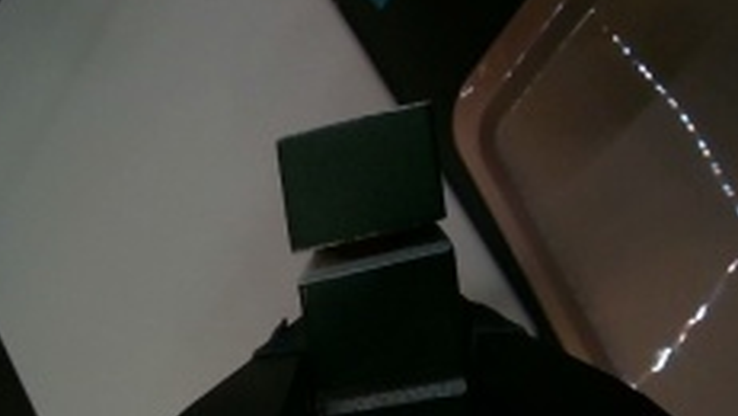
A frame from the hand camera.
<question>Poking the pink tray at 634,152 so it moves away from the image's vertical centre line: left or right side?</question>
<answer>Left.</answer>
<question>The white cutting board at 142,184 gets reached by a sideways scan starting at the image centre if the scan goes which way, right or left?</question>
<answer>Left.</answer>
